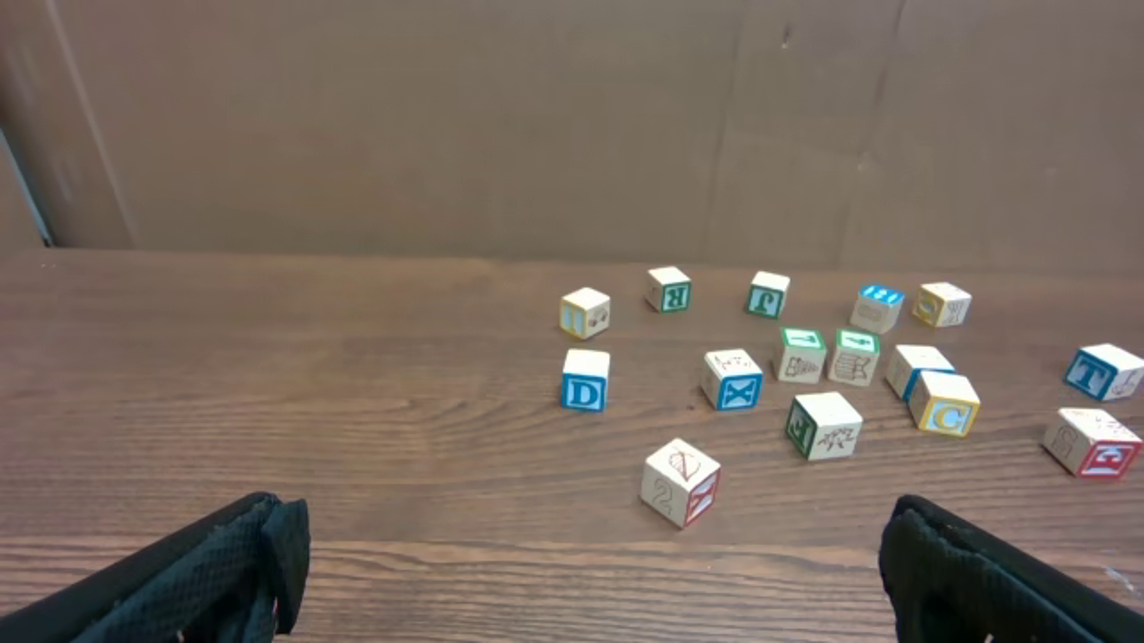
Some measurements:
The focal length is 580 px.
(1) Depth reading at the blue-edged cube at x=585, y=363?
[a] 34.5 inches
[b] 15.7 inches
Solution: [b] 15.7 inches
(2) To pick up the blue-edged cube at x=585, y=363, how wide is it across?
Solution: 1.1 inches
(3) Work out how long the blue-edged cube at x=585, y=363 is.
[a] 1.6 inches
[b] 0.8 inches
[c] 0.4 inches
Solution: [a] 1.6 inches
